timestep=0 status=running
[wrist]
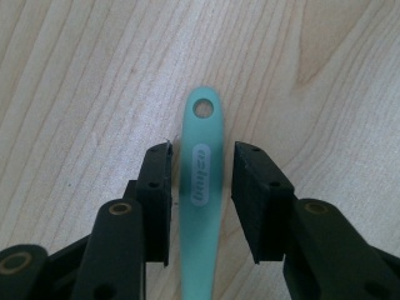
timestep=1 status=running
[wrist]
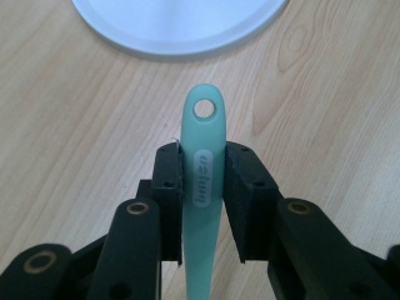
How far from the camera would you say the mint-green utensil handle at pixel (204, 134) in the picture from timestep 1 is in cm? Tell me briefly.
9.9 cm, roughly.
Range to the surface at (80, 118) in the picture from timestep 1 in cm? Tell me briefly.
It's 21.7 cm away.
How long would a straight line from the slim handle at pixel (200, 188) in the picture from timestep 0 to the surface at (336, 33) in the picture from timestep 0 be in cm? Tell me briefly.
It comes to 8.3 cm.
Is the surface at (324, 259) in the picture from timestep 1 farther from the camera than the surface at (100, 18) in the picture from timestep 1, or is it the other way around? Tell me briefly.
Probably the surface at (100, 18) in the picture from timestep 1.
